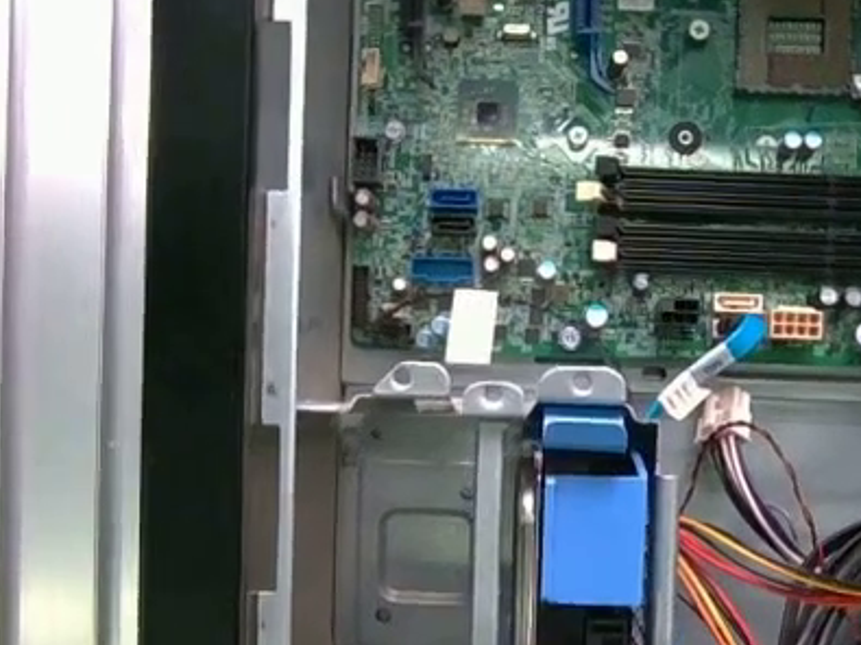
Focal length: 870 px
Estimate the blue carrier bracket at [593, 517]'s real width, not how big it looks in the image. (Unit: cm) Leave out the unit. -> 2.1
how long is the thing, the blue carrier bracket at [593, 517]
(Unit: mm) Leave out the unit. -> 41
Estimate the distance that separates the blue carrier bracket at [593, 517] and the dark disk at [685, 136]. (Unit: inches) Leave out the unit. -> 7.5
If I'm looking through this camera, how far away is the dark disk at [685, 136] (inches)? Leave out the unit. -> 12.3
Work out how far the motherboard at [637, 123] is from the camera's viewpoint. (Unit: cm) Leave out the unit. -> 31.3
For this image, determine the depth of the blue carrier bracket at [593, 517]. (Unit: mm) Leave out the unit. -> 175
